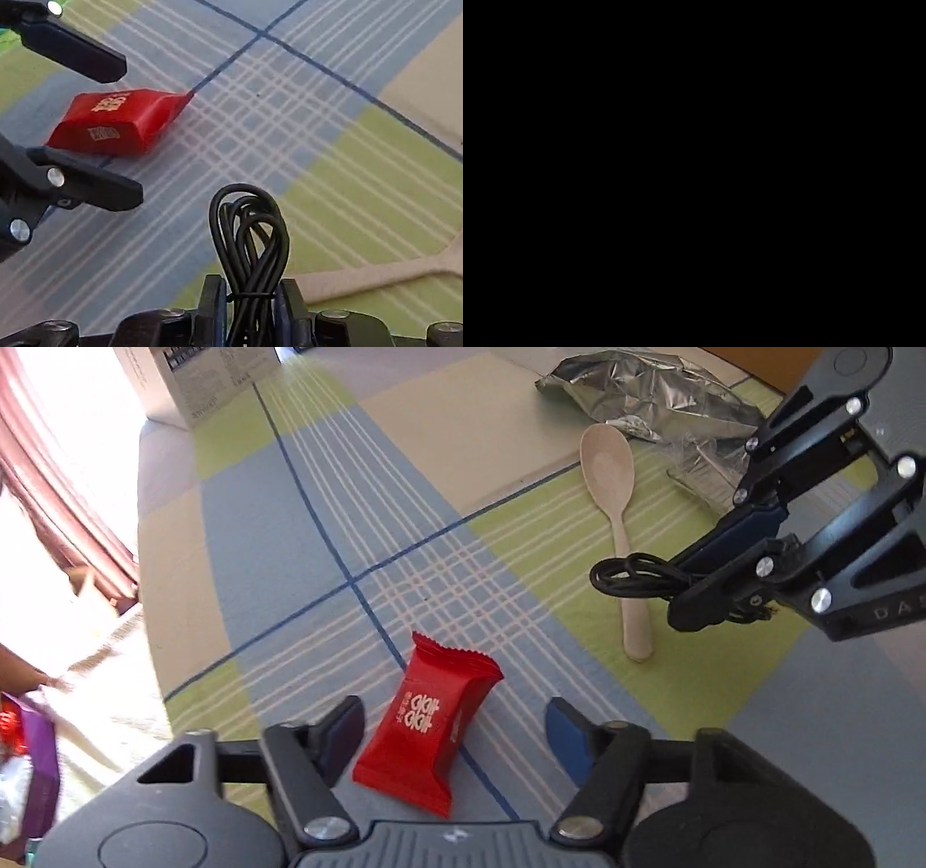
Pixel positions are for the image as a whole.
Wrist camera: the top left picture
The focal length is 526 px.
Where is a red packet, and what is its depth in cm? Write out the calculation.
Location: (139, 119)
Edges: (120, 90), (120, 157)
Size in the image = 157 - 90 = 67 px
Actual size ≈ 2.9 cm
Depth = focal length · actual size / size in the image = 526 · 2.9 / 67 = 22.8 cm
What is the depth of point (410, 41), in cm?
25.5
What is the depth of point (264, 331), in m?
0.124
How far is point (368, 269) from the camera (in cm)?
19.1
